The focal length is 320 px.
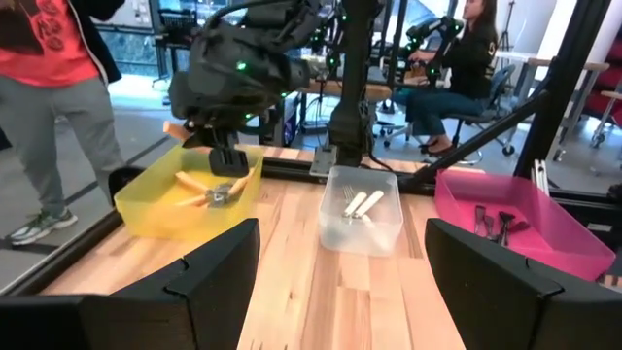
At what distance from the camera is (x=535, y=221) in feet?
1.90

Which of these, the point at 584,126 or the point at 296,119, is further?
the point at 584,126

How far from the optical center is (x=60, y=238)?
1701 millimetres

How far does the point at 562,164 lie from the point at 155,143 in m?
4.03

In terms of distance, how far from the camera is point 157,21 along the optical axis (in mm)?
4189

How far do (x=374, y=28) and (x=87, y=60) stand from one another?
4.163 feet

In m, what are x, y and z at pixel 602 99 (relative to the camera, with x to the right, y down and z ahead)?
(3.153, -0.859, 3.416)

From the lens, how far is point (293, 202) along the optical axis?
614 millimetres

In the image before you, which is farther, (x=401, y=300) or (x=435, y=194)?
(x=435, y=194)

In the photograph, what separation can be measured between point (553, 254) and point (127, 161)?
2.88 m

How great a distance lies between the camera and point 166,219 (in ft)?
1.53

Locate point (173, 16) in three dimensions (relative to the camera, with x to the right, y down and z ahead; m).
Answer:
(-1.763, -2.028, 3.909)

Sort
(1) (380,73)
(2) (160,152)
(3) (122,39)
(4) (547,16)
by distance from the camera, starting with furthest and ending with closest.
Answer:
(3) (122,39)
(4) (547,16)
(2) (160,152)
(1) (380,73)

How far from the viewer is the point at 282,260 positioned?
1.524 ft

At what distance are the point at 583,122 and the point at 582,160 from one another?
29.29 inches

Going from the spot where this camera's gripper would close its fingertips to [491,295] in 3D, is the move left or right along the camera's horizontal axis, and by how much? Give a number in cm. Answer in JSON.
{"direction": "right", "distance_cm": 3.1}

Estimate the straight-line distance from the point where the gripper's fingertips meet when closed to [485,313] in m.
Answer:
0.05

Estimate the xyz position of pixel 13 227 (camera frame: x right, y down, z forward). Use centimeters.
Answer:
(-170.2, 27.7, 176.3)

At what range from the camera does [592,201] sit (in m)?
0.66

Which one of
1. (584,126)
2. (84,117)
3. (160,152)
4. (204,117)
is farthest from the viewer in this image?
(584,126)

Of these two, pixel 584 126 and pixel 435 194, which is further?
pixel 584 126

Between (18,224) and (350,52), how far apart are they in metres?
2.19

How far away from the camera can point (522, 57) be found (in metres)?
3.24

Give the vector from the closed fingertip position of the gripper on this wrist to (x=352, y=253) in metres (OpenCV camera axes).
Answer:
(0.049, 0.098, 0.379)

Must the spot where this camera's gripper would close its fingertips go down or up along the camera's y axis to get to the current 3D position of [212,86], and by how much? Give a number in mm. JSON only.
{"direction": "up", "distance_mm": 112}

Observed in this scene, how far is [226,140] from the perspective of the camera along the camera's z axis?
42.9cm

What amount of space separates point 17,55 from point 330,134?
1286mm
